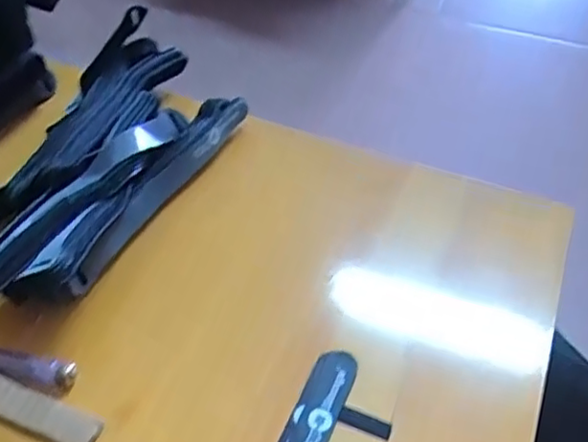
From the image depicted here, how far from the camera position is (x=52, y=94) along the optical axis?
53.5cm

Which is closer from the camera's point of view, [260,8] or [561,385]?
[561,385]

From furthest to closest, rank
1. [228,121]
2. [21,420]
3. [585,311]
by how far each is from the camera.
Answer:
[585,311]
[228,121]
[21,420]

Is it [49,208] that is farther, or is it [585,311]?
[585,311]

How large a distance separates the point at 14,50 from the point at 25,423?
0.292 metres

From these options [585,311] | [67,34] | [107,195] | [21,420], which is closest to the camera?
[21,420]

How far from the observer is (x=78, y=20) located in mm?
1132

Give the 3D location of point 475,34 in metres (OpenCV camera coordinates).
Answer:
(0.381, -0.390, 1.317)

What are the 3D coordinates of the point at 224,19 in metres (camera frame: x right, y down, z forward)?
(-0.188, -0.545, 1.701)

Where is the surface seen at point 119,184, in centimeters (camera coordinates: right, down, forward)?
(-11.8, -2.5, 42.6)

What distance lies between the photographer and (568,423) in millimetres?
441

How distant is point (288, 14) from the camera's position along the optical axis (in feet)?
5.172

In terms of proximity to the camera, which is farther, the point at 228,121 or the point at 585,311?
the point at 585,311

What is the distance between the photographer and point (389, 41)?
141.9cm

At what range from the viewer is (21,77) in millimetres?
506

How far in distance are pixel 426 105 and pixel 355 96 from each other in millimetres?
195

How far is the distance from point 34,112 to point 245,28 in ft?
4.163

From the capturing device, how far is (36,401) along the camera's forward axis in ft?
1.195

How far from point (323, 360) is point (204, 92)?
1.286m

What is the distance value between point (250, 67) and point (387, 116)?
39.6cm

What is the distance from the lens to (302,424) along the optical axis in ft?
1.158

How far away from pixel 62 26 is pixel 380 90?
767 mm

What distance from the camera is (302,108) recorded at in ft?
5.506
